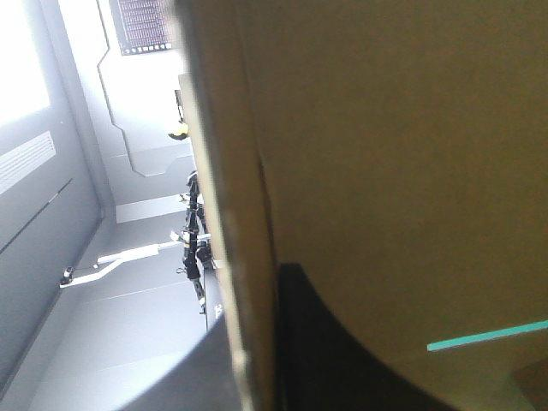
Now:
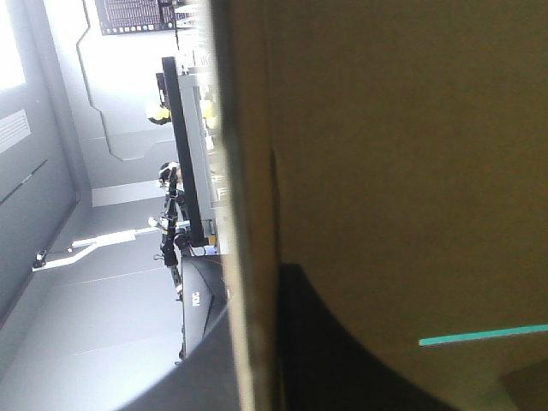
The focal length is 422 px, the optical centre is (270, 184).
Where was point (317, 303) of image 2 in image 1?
on the gripper
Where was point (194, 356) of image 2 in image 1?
on the gripper
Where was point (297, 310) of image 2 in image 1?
on the gripper
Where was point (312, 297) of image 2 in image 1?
on the gripper
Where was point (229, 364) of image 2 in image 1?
on the gripper
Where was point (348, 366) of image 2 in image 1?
on the gripper
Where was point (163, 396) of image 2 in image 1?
on the gripper
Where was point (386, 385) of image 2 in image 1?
on the gripper
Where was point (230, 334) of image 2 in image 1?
on the gripper
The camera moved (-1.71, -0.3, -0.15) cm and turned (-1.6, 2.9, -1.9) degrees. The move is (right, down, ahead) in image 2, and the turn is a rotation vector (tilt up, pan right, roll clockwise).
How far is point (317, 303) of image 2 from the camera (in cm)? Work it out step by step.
Match in image 1: it moves with the camera, so can't triangulate
Depth by eye ≈ 9.3 cm
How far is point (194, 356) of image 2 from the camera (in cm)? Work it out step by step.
Match in image 1: it moves with the camera, so can't triangulate
Depth by eye ≈ 7.4 cm
